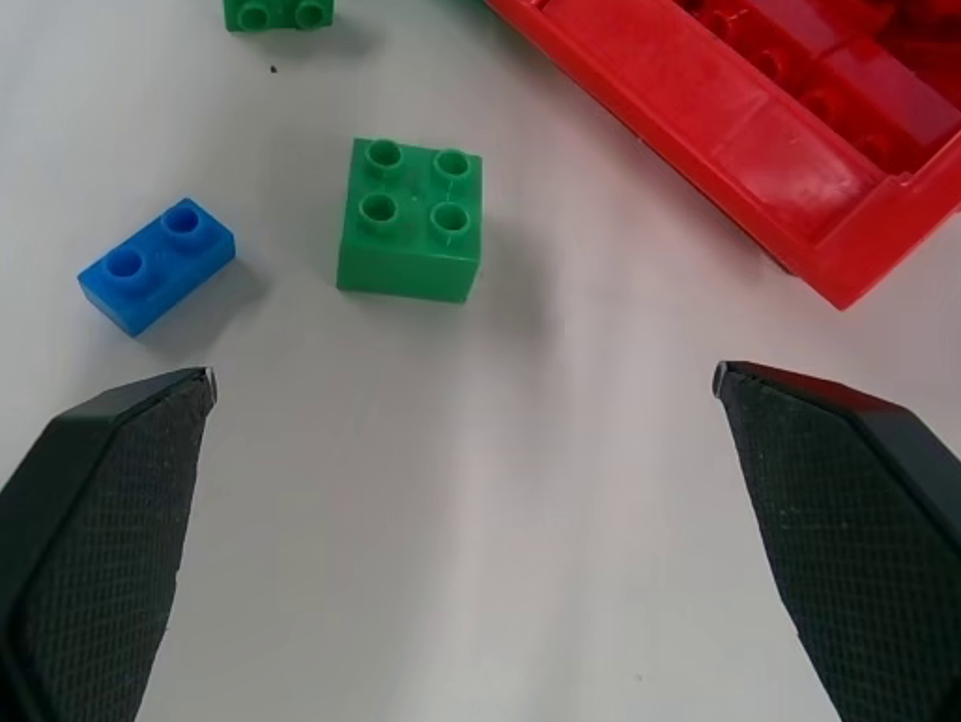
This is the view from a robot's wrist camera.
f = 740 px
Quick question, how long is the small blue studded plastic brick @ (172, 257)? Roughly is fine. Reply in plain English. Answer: around 3 centimetres
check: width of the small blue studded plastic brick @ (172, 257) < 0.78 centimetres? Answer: Nope.
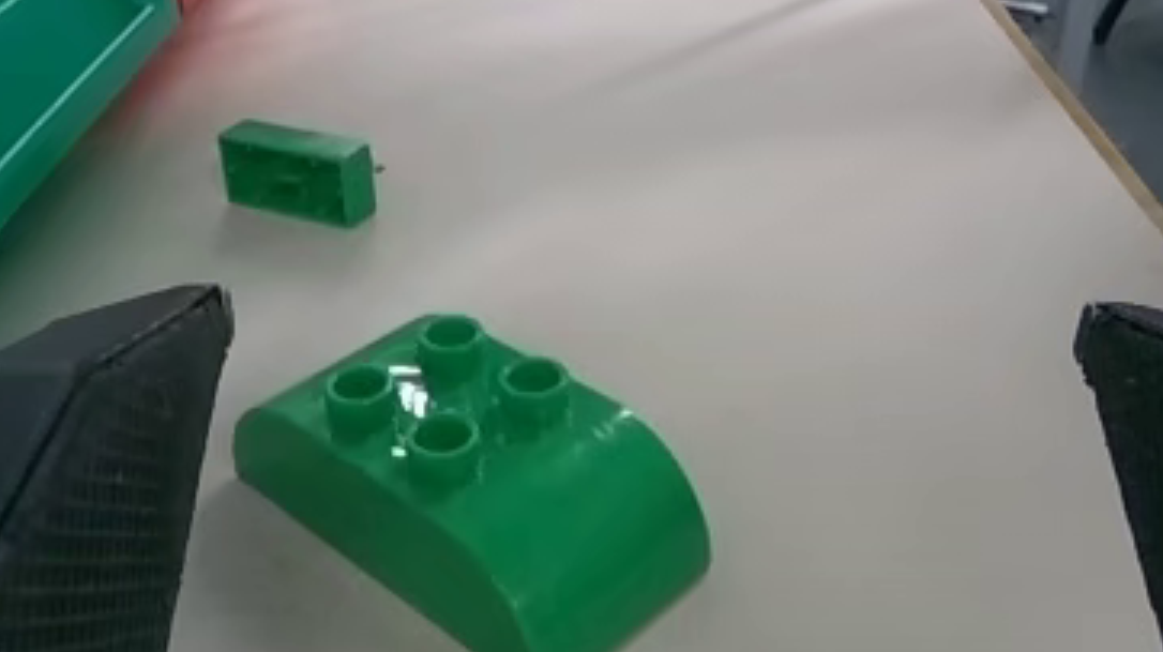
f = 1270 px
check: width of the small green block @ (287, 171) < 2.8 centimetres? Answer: Yep.
